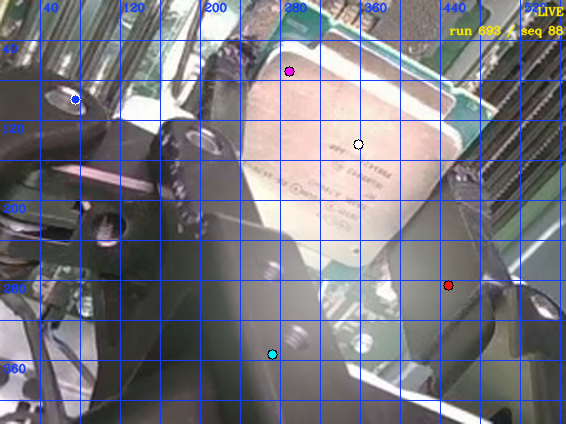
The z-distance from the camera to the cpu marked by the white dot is 15 cm.
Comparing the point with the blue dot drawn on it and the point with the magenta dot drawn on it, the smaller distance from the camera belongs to the point with the blue dot drawn on it.
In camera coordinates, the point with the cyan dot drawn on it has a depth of 8 cm.
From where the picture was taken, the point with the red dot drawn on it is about 14 cm away.
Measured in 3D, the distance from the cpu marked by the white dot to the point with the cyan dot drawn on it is 8 cm.
